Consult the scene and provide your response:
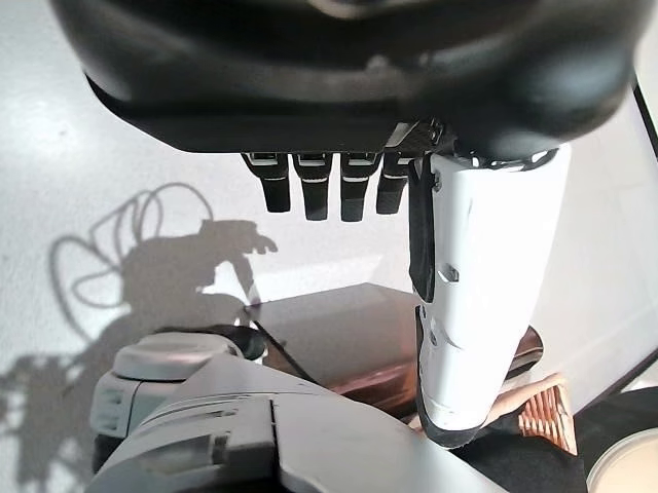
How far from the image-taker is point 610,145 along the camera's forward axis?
1097 millimetres

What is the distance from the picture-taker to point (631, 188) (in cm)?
112.8

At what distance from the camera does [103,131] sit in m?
0.529

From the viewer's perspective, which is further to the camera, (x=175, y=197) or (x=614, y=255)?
(x=614, y=255)

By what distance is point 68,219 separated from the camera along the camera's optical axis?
501 millimetres

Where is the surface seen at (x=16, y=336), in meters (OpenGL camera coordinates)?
(-0.448, -0.131, -0.463)

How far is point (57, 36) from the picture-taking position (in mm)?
511

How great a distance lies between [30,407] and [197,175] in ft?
1.348

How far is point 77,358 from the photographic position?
48.8 cm

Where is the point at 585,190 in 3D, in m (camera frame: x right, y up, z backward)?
(0.759, 0.160, -1.023)

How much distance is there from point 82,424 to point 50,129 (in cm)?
43.9

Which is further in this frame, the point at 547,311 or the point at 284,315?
the point at 547,311

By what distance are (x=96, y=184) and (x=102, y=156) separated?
4.6cm

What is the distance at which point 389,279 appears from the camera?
0.721 meters

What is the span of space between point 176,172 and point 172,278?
0.181 metres

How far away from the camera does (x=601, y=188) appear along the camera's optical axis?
41.72 inches

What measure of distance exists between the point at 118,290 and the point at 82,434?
0.210 meters

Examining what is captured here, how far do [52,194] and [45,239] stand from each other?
6.8 centimetres

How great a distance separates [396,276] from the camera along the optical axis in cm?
72.9

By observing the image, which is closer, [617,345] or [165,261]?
[165,261]

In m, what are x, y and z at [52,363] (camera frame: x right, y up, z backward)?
(-0.408, -0.173, -0.476)
